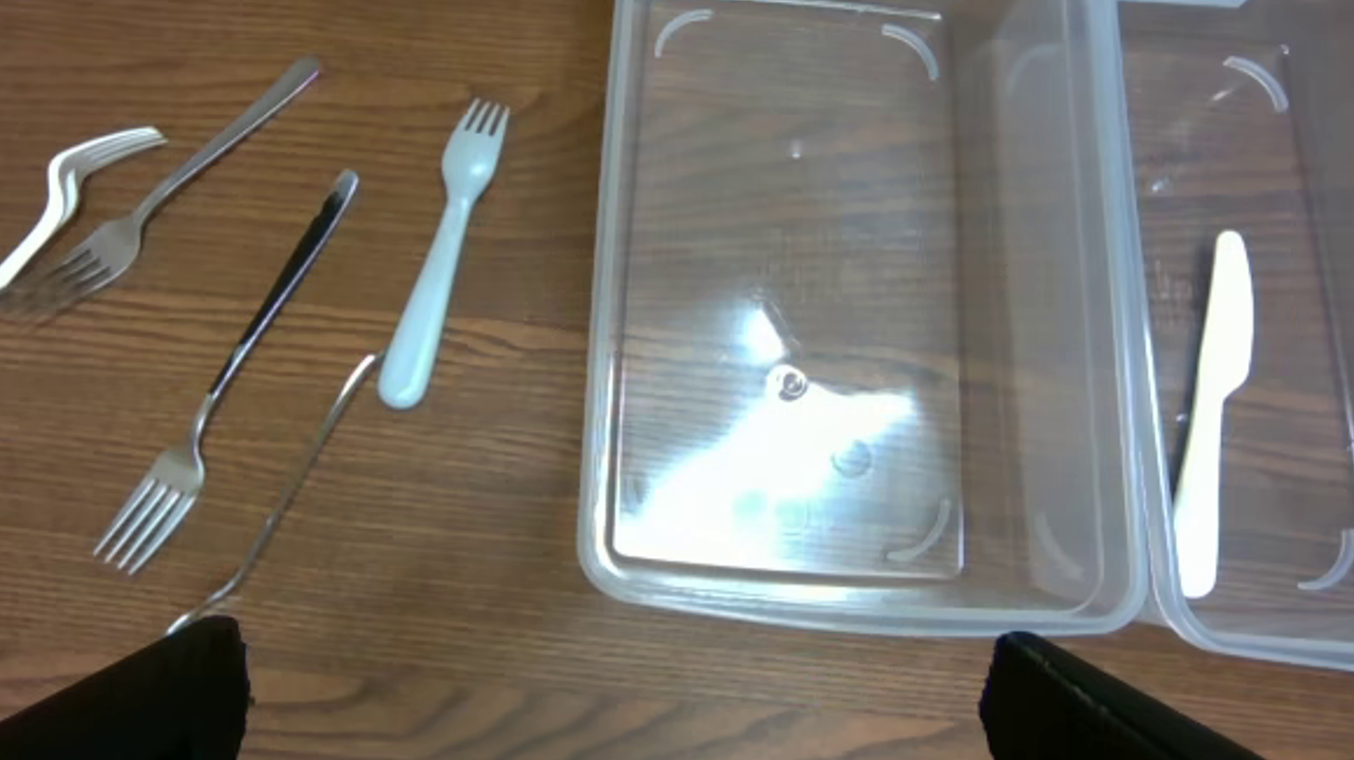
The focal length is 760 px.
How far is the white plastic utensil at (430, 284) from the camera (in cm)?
38.0
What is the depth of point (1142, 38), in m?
0.403
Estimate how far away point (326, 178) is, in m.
0.368
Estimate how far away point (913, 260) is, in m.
0.370
